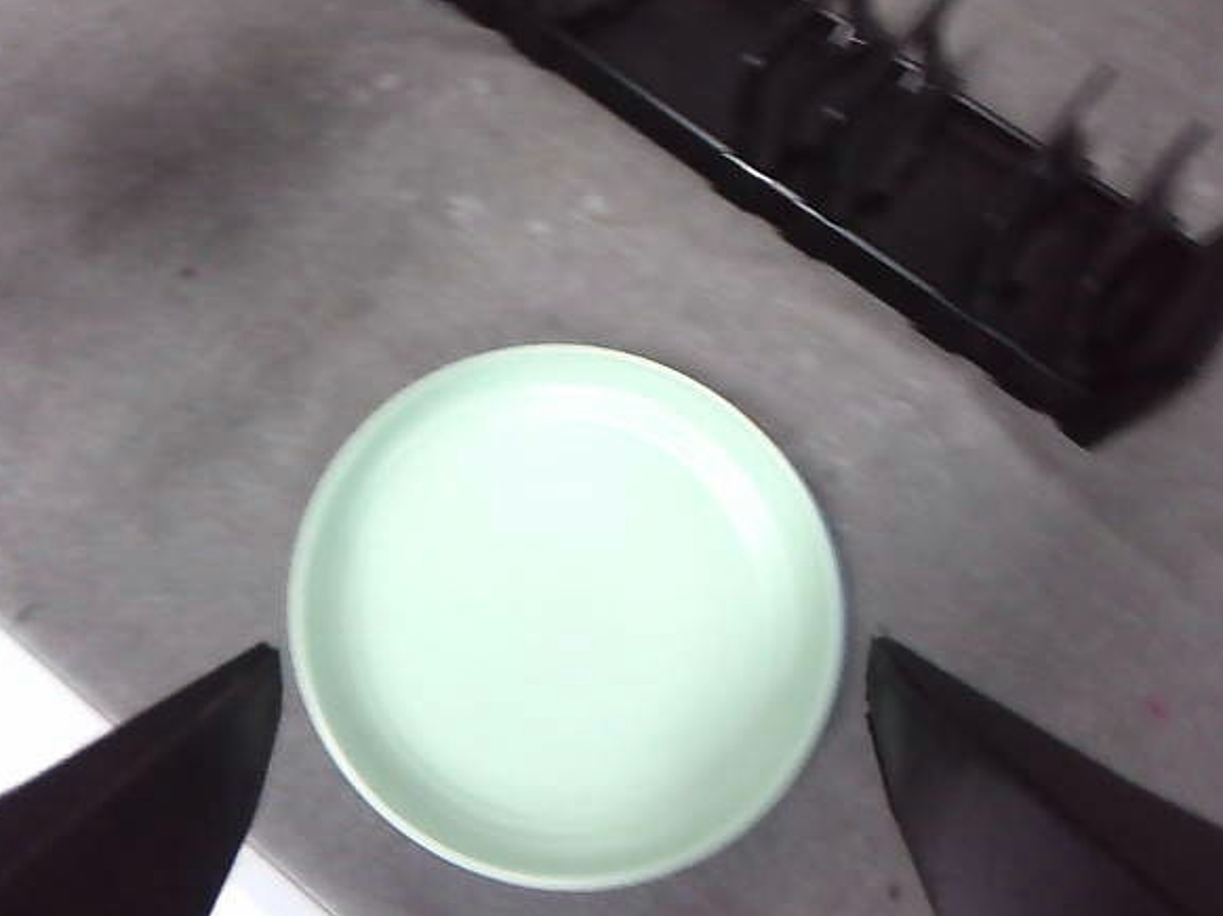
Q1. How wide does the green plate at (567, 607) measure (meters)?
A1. About 0.207 m.

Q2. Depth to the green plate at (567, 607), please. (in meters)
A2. About 0.376 m from the camera.

